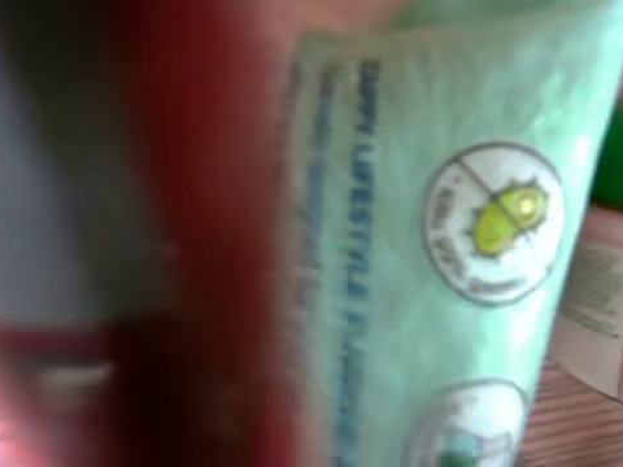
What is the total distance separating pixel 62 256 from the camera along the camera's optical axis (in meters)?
0.118

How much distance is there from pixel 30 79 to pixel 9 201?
0.101 ft

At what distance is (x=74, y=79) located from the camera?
4.07 inches

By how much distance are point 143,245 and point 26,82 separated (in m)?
0.046

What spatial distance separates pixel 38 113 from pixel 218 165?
0.042 metres

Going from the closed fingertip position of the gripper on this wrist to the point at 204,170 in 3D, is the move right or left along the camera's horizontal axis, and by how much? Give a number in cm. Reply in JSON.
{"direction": "left", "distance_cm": 3.6}

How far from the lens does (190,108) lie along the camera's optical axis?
0.108 meters

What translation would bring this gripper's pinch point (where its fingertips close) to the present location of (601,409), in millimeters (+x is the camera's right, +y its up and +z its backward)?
(139, -55, -104)

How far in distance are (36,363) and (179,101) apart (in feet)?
0.281

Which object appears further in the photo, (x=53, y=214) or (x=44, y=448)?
(x=44, y=448)

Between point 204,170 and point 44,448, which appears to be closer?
point 204,170

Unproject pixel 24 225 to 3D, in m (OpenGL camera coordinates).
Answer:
(-0.073, 0.002, -0.114)

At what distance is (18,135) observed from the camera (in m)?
0.107

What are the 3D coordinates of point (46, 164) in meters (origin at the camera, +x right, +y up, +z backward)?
(-0.065, 0.017, -0.110)

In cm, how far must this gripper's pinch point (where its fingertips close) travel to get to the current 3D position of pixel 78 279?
7.8

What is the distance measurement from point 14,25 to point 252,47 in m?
0.052

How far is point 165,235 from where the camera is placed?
118 mm

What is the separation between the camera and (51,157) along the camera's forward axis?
10.9 cm

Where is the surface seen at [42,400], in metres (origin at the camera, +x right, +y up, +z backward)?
(-0.079, -0.049, -0.130)

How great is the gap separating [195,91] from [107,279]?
57 mm

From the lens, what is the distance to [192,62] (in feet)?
0.345

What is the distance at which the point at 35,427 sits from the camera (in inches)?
5.25

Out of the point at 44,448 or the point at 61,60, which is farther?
the point at 44,448

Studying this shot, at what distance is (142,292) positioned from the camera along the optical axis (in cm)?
12.1

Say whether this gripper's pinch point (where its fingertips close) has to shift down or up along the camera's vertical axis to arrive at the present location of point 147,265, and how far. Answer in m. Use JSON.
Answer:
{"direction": "up", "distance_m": 0.025}
